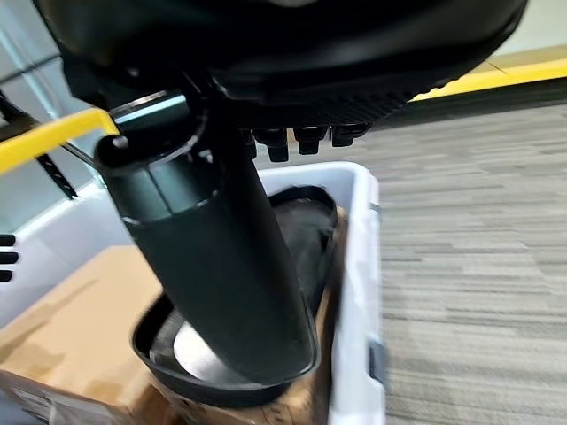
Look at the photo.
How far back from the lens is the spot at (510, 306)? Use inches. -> 26.1 in
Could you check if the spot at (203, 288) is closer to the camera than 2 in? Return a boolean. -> false
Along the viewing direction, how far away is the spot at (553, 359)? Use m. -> 0.540 m
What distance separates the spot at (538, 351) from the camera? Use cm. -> 56.1 cm
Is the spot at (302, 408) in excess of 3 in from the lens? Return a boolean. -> true
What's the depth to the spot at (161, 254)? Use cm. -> 6.1 cm
